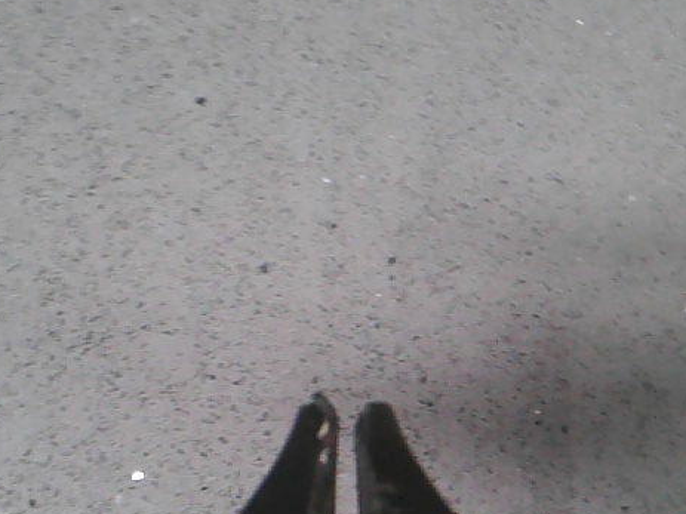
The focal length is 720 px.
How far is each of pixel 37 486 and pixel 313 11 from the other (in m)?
0.259

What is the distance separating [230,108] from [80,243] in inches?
3.79

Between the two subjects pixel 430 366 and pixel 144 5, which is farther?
pixel 144 5

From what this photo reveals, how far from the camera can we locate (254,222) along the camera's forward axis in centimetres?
34.2

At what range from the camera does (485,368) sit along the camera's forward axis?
32.5 cm

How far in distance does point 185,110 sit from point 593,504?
0.852ft

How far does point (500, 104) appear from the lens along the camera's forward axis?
0.363 metres

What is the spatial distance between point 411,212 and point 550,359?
0.092 metres

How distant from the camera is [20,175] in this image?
0.345 metres

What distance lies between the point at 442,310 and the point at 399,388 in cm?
4.1

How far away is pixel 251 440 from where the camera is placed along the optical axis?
0.314m

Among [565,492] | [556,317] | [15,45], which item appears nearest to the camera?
[565,492]

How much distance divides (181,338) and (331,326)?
6.7cm

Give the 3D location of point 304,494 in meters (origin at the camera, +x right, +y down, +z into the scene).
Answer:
(-0.005, 0.028, 0.085)

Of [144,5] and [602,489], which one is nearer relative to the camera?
[602,489]

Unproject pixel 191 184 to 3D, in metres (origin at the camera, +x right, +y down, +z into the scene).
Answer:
(-0.072, -0.035, 0.347)

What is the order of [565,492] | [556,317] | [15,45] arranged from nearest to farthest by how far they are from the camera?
[565,492], [556,317], [15,45]

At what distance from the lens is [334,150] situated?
0.354 meters

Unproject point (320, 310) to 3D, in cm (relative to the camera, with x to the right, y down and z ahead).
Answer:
(-1.0, 2.4, 33.1)

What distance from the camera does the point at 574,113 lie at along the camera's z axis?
36.3 centimetres

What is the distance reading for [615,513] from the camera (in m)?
0.309

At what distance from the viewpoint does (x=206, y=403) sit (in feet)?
1.043

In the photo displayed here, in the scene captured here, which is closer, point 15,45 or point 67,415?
point 67,415
